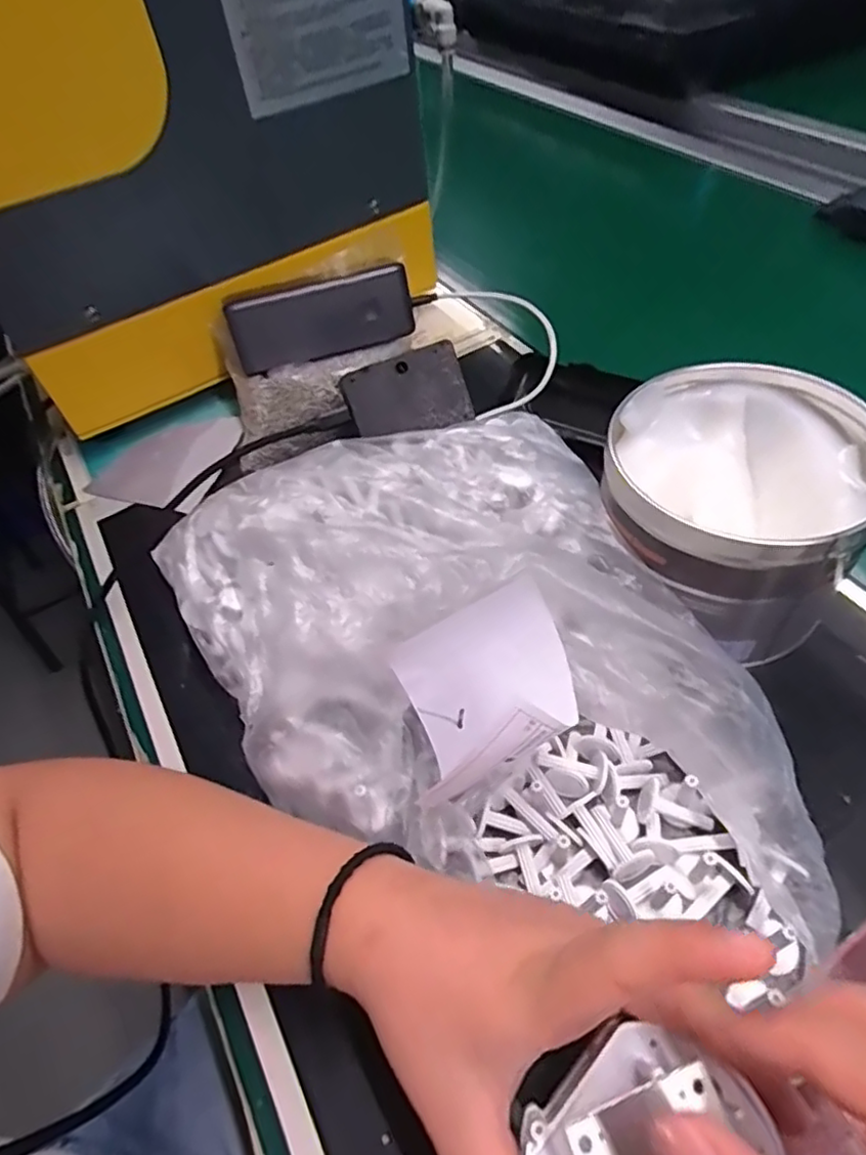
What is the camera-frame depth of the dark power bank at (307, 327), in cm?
45.0
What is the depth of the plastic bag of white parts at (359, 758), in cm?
30.4
